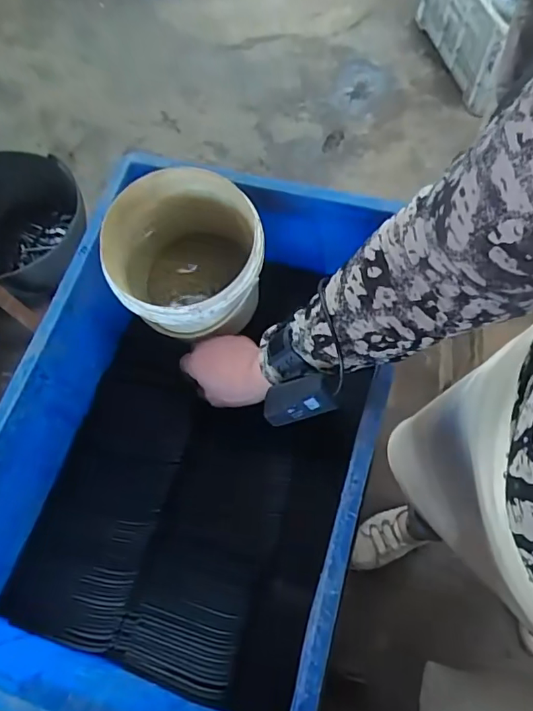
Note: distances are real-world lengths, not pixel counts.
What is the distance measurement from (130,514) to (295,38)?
6.329ft

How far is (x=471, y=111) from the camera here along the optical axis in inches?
63.71

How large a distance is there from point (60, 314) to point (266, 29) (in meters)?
1.83

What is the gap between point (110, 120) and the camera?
1637 mm

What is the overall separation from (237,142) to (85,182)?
20.74 inches

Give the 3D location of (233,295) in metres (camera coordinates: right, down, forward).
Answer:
(-0.032, -0.058, 0.484)

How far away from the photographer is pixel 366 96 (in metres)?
1.72

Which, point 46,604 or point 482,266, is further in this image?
point 46,604

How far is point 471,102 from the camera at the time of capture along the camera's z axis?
1.60 m

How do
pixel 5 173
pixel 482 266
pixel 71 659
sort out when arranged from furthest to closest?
pixel 5 173 → pixel 71 659 → pixel 482 266

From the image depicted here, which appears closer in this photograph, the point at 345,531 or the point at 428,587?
the point at 345,531

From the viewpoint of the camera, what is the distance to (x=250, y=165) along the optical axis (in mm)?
1644

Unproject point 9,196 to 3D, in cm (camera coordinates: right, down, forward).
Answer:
(-70.0, -43.2, 135.7)

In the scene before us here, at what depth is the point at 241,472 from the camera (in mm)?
568

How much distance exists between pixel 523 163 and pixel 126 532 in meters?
0.51

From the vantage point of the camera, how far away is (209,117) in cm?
166.4

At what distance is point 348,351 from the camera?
389mm

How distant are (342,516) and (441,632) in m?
0.87

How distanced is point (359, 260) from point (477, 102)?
1550 millimetres

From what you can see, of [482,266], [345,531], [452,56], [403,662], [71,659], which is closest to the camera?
[482,266]

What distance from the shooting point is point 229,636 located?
49.3 centimetres

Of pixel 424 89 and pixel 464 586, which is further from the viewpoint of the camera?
pixel 424 89

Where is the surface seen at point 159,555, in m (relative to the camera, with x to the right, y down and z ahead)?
(-0.115, 0.213, 0.531)
